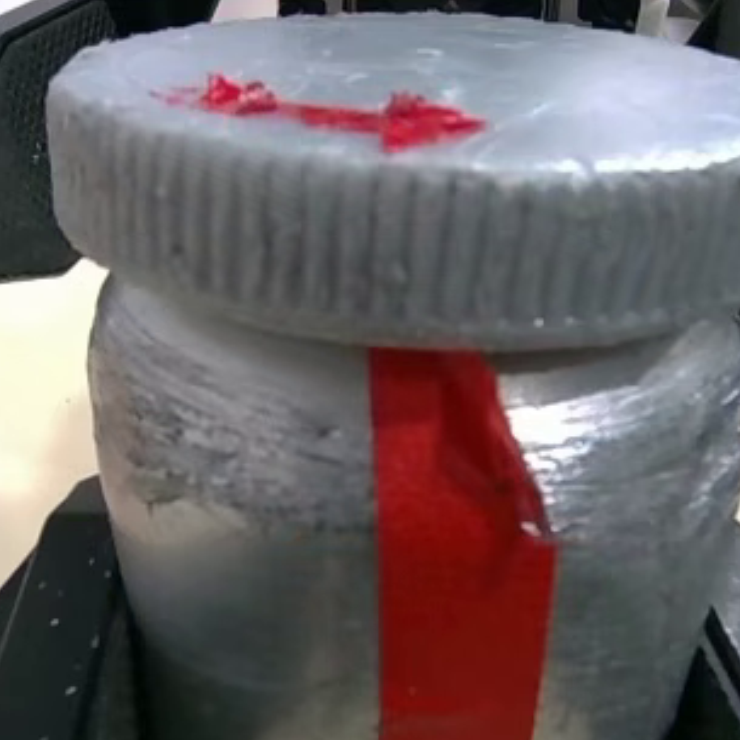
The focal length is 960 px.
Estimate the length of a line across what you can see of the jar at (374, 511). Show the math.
True span ≈ 4.1 cm
Edges: (112, 511), (733, 511)
Span in pixels = 733 − 112 = 621 px
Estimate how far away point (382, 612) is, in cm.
5.7
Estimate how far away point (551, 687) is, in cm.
5.9
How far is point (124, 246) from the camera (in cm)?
5.7
